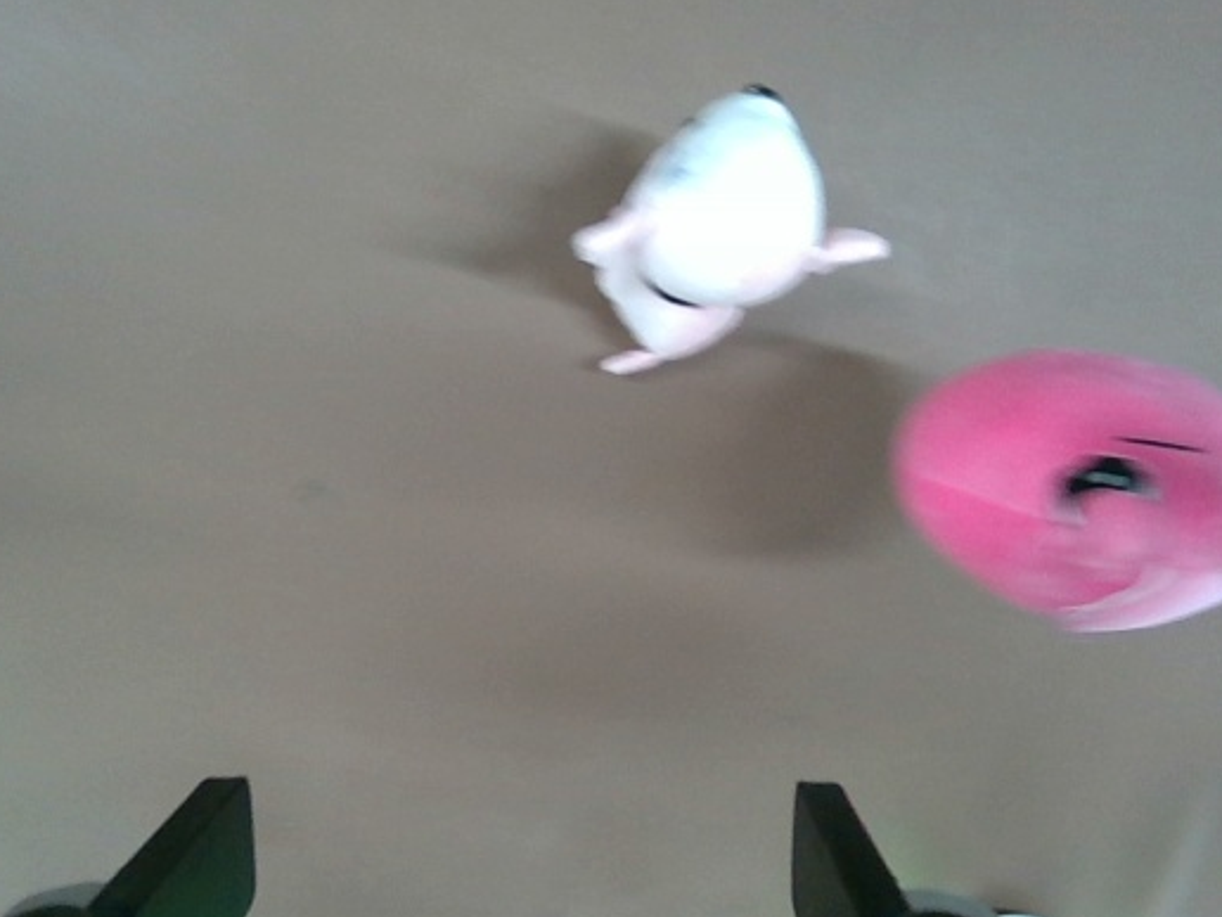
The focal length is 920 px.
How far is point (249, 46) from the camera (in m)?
0.560
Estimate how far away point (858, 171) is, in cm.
63.1
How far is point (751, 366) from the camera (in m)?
0.655
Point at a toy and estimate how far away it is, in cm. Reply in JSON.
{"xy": [718, 231], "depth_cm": 46.1}
